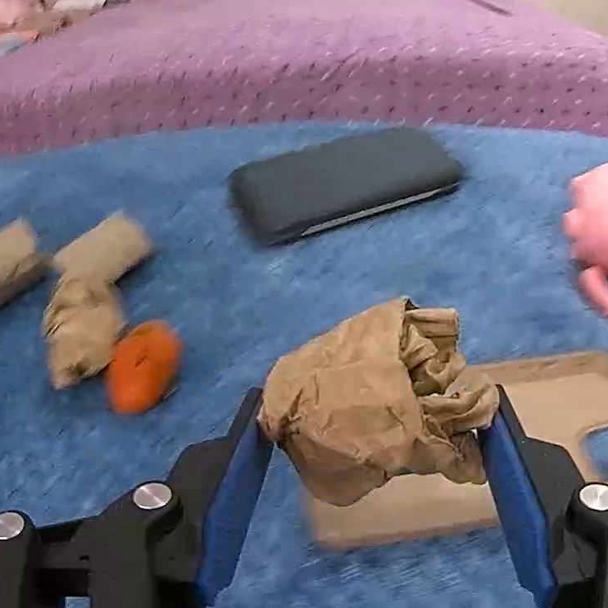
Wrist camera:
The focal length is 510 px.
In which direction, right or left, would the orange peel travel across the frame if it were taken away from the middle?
left

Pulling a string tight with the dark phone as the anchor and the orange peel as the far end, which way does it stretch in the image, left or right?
left

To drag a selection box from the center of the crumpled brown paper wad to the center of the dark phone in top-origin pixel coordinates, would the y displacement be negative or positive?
negative

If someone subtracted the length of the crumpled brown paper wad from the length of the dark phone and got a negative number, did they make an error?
yes

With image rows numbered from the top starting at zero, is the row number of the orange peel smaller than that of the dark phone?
no

